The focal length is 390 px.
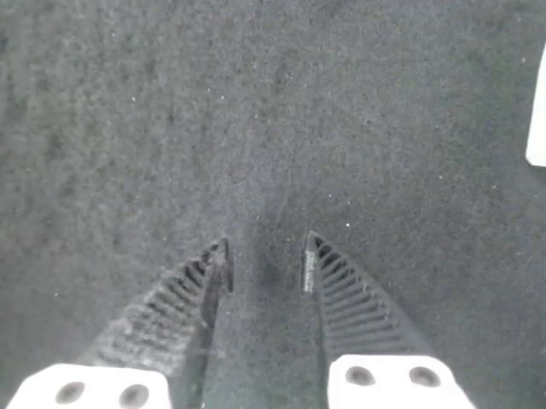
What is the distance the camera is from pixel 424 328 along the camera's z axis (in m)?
0.134

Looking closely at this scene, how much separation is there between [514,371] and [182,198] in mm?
129

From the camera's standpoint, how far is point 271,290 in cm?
13.6

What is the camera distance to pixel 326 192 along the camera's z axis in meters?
0.134

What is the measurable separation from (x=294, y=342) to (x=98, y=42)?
0.416 ft

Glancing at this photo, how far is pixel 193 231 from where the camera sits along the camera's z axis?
0.450 feet

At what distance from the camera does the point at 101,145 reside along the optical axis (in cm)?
13.9

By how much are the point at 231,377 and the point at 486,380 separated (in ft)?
0.288

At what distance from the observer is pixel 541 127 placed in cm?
13.0

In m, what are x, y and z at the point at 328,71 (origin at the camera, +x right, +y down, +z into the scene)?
(0.021, -0.044, 0.134)

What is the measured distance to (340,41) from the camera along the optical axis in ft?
0.440

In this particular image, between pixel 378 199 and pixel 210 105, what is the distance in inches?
2.65

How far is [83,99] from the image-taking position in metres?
0.139

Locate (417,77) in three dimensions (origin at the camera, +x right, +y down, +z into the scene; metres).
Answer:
(0.051, -0.042, 0.133)

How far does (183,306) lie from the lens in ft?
0.301

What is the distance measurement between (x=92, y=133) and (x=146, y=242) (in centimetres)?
4.3

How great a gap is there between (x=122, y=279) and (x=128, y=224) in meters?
0.020

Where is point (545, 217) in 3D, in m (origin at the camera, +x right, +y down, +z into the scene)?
(0.094, 0.006, 0.132)
